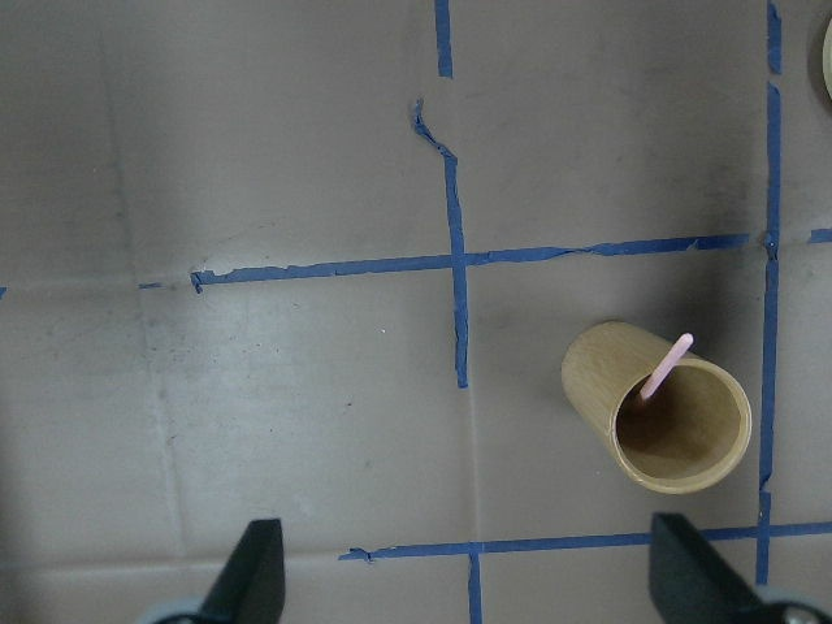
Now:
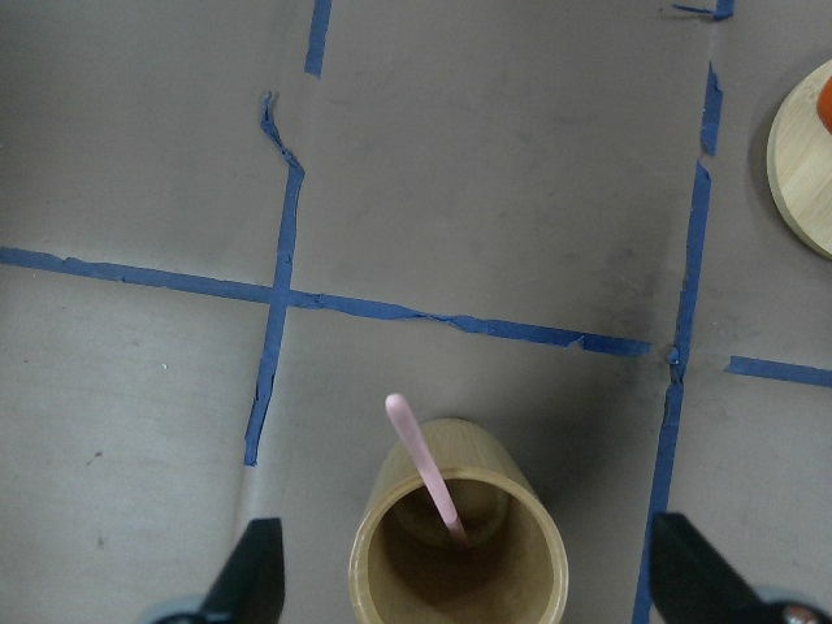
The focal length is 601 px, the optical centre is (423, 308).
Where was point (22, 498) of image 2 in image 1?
[301, 447]
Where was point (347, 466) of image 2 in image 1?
[535, 372]
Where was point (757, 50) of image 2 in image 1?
out of view
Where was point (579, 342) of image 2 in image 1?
[694, 245]
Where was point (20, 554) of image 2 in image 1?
[310, 485]
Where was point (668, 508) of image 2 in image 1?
[777, 352]
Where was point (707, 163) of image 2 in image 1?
[776, 81]
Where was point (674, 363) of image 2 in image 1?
[769, 245]
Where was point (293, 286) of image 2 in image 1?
[466, 250]
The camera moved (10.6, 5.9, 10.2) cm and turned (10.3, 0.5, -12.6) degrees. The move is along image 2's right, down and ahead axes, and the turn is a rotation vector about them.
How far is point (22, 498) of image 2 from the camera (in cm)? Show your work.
Match in image 1: (301, 447)
Lens distortion: small
With the camera's turn undone = (301, 447) rotated by (-10.3, -0.5, 12.6) degrees = (247, 533)
Shift in x = 247 − 22 = 225 px
Pixels from centre = 247 − 423 = -176 px
Depth = (focal length × move right − pixels from centre × move ahead) / shift = (601 × 10.6 − (-176) × 10.2) / 225 = (6370.6 − (-1795.2)) / 225 = 8165.8 / 225 = 36.3 cm
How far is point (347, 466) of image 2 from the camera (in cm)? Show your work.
Match in image 1: (535, 372)
Lens distortion: small
With the camera's turn undone = (535, 372) rotated by (-10.3, -0.5, 12.6) degrees = (505, 507)
Shift in x = 505 − 347 = 158 px
Pixels from centre = 505 − 423 = 82 px
Depth = (focal length × move right − pixels from centre × move ahead) / shift = (601 × 10.6 − 82 × 10.2) / 158 = (6370.6 − 836.4) / 158 = 5534.2 / 158 = 35.0 cm
